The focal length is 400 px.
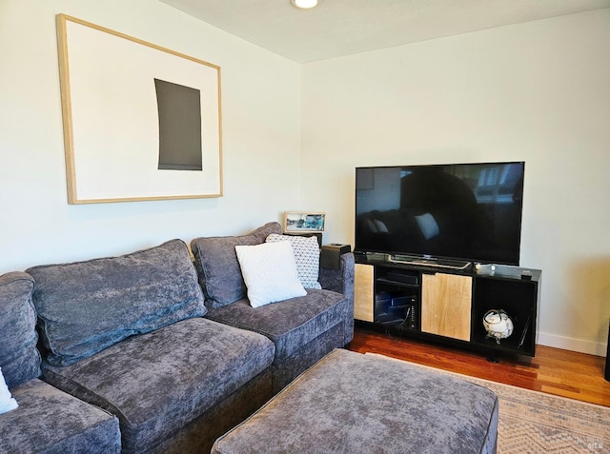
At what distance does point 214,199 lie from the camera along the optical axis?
3021 millimetres

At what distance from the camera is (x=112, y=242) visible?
92.8 inches

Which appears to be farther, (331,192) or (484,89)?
(331,192)

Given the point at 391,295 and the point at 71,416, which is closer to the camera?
the point at 71,416

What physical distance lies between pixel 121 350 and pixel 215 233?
137cm

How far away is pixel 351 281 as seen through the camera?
2.88m

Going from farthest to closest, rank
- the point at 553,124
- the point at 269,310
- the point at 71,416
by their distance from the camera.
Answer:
1. the point at 553,124
2. the point at 269,310
3. the point at 71,416

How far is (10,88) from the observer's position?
1.88 metres

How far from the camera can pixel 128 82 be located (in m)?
2.34

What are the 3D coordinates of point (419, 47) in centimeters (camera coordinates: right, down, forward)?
(94, -148, 326)

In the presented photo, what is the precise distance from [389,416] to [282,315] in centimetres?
105

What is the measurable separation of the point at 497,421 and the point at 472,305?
1406mm

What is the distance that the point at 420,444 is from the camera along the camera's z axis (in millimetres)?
1219

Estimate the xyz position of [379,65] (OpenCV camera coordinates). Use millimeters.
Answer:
(652, -1412, 3463)

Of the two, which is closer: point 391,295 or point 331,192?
point 391,295

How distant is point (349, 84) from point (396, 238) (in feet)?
4.97

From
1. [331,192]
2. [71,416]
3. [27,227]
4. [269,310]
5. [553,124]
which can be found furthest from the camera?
[331,192]

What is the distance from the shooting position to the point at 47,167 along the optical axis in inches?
80.0

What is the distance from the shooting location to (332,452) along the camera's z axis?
3.90 feet

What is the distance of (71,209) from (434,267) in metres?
2.39

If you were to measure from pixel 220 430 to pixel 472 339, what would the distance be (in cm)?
189

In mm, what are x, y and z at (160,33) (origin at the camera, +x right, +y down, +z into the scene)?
(-926, -1241, 2549)

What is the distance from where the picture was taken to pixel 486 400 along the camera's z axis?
150 centimetres
